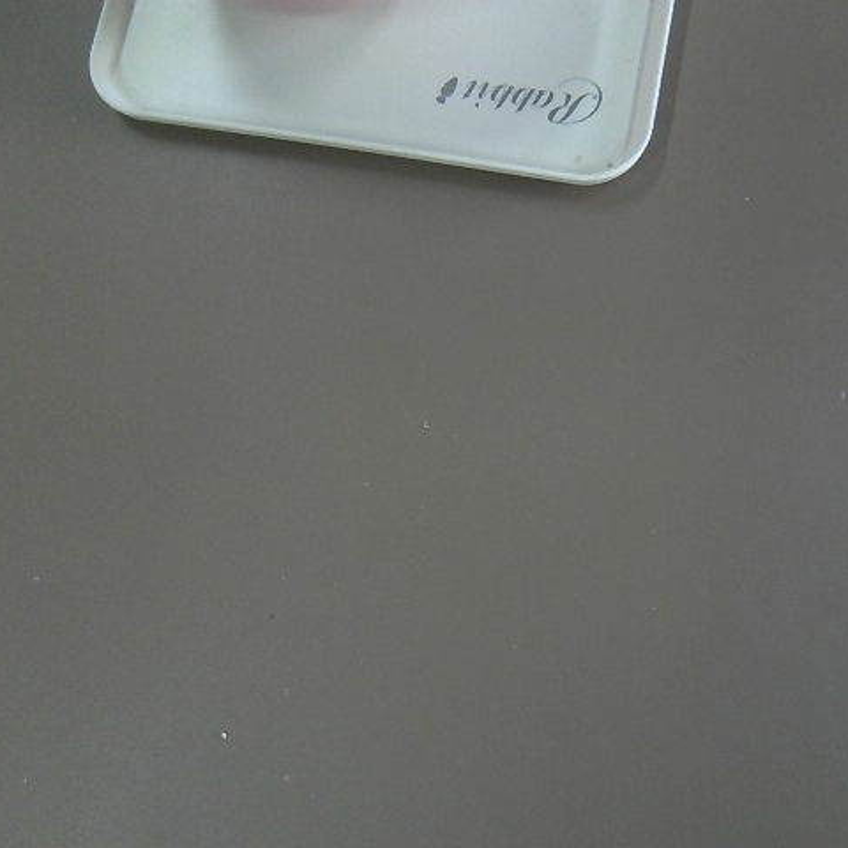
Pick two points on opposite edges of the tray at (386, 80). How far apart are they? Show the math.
True size: about 30.1 cm
Edge pixels: (96, 92), (659, 92)
Size in the image = 659 - 96 = 563 px
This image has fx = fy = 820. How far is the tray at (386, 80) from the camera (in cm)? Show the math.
Depth = focal length * true size / size in the image = 820 * 30.1 / 563 = 43.8 cm
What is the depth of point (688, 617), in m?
0.399
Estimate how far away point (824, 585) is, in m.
0.398
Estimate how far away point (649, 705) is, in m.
0.395
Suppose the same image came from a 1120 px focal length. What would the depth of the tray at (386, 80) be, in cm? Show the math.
Depth = focal length * true size / size in the image = 1120 * 30.1 / 563 = 59.9 cm
